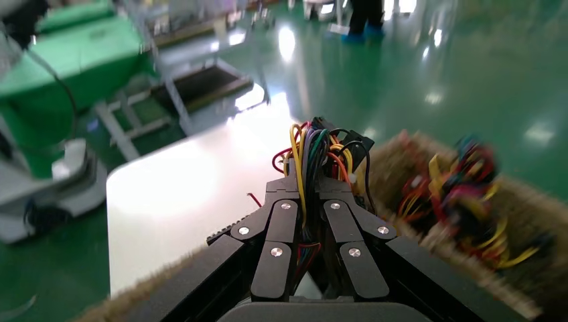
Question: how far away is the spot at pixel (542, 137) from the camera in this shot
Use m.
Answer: The distance between the lens and the spot at pixel (542, 137) is 1.564m.

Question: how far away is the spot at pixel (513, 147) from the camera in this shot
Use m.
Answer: The distance between the lens and the spot at pixel (513, 147) is 1.558m.

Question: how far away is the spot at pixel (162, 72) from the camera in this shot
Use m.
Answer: The distance between the lens and the spot at pixel (162, 72) is 1.331m.

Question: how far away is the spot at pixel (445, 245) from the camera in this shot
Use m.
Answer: The distance between the lens and the spot at pixel (445, 245) is 0.241m.

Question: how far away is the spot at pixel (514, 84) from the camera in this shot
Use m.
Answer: The distance between the lens and the spot at pixel (514, 84) is 1.985m.

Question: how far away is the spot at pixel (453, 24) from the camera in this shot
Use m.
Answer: The distance between the lens and the spot at pixel (453, 24) is 2.987m.

